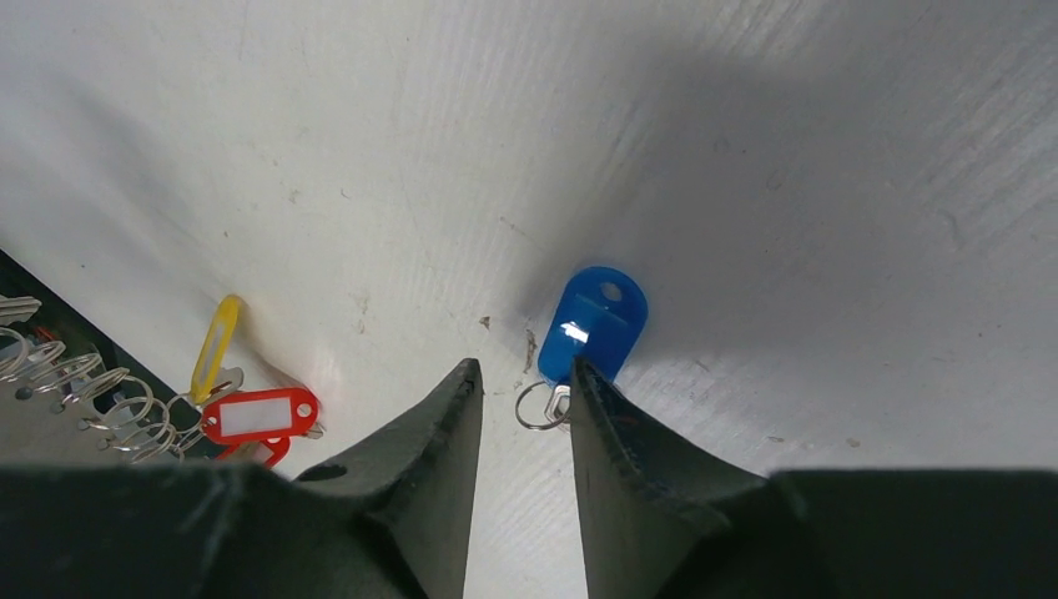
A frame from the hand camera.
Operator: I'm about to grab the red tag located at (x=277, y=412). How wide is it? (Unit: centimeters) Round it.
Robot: 2 centimeters
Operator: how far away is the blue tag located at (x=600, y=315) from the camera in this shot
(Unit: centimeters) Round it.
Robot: 13 centimeters
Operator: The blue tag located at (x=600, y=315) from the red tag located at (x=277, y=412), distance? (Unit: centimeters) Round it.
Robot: 18 centimeters
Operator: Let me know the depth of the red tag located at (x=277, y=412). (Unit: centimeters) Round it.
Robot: 24 centimeters
